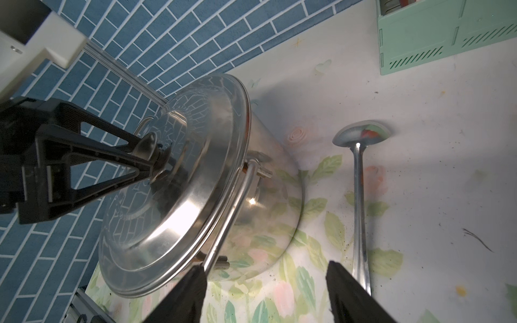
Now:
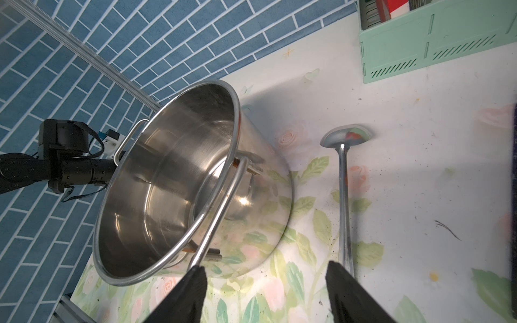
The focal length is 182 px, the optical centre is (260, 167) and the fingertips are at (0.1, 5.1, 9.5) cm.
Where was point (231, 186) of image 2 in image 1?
[240, 194]
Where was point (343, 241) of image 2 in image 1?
[359, 247]
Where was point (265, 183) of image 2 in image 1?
[273, 184]
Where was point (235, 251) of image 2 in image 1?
[243, 255]
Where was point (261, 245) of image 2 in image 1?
[269, 248]
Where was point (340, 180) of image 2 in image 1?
[355, 182]
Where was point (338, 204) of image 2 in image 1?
[352, 208]
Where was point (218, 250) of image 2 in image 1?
[225, 257]
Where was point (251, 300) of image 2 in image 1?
[260, 304]
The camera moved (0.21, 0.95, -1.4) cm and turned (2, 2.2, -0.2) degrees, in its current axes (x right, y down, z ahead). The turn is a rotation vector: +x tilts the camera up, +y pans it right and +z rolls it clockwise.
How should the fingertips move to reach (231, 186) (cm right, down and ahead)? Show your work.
In image 1: (240, 194)
Lens distortion: small, but non-square pixels can throw off triangulation
Estimated depth ≈ 14.3 cm
Right of the camera = (x - centre x) · depth / focal length = (231 - 260) · 14.3 / 182 = -2.3 cm
Down from the camera = (y - centre y) · depth / focal length = (186 - 167) · 14.3 / 182 = 1.5 cm
Offset = (right, down, depth) - fingertips = (-2.3, 1.5, 14.3) - (0.1, 5.1, 9.5) = (-2.4, -3.6, 4.8) cm
Would closing now pinch that exact spot? no
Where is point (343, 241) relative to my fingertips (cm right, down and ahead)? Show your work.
In image 1: (359, 247)
Lens distortion: small
Without the rotation = (359, 247) rotated by (-2, -2.2, 0.2) degrees = (351, 253)
Shift in y = 253 - 241 = 12 px
Pixels from centre = 253 - 167 = 86 px
Depth = (focal length · move down - pixels from centre · move ahead) / shift = (182 · 0.95 - 86 · (-1.4)) / 12 = (172.9 - (-120.4)) / 12 = 293.3 / 12 = 24.4 cm
Right of the camera ≈ 11.1 cm
Down from the camera ≈ 9.2 cm
Offset = (right, down, depth) - fingertips = (11.1, 9.2, 24.4) - (0.1, 5.1, 9.5) = (11.0, 4.1, 14.9) cm
Would closing now pinch that exact spot? no
